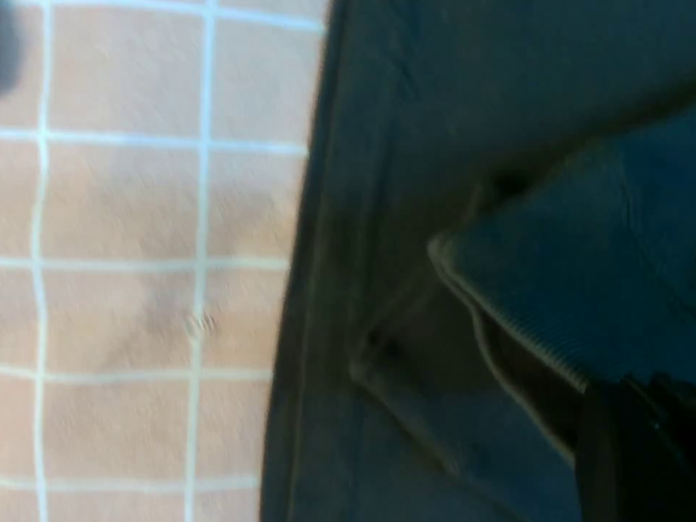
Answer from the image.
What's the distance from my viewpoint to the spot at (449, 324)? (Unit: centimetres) 21.9 cm.
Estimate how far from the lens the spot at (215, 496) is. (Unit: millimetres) 238 mm.
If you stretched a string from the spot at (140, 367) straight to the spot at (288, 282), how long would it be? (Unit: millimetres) 59 mm.
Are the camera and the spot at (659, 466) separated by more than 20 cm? No.
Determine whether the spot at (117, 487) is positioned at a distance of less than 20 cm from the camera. No.
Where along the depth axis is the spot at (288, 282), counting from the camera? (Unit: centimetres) 22.5 cm.
